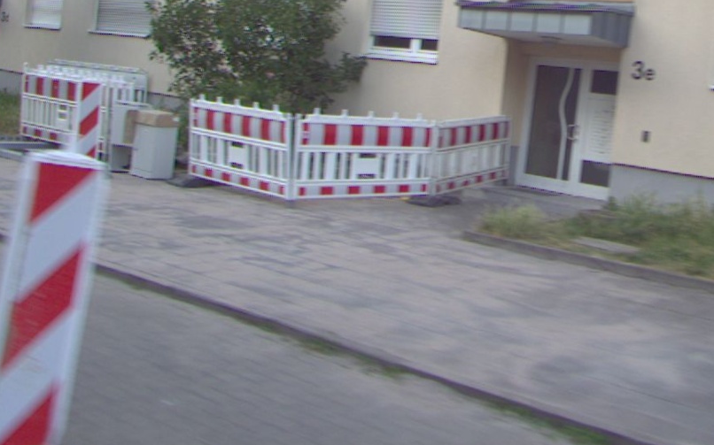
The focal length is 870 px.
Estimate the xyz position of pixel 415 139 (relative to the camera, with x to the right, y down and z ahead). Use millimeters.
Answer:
(784, -1052, 11558)

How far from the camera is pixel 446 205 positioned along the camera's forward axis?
11.9 metres

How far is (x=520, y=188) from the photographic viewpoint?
43.6 feet

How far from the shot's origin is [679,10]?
36.1 ft

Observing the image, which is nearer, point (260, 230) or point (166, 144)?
point (260, 230)

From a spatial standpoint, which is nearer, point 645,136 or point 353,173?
point 645,136

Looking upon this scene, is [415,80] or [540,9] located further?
[415,80]

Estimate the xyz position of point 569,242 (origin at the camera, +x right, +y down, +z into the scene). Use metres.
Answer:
(2.24, 0.22, 9.10)

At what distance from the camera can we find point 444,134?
1186 cm

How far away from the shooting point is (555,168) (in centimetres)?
1464

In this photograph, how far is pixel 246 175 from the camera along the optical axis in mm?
11260

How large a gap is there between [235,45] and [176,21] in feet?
3.10

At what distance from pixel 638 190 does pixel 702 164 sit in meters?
0.97

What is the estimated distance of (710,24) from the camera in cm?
1068

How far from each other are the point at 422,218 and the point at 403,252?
2349 millimetres

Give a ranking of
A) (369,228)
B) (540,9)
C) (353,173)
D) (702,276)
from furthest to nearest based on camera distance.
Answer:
(353,173), (540,9), (369,228), (702,276)

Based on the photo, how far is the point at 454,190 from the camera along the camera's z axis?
1226 cm

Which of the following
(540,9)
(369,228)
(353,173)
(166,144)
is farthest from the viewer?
(353,173)

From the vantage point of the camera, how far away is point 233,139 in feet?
37.1

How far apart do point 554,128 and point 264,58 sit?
490 cm

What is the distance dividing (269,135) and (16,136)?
6.35 m

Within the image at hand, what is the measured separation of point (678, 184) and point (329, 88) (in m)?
6.24

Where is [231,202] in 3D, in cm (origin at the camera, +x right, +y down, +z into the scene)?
(-145, -25, 1091)
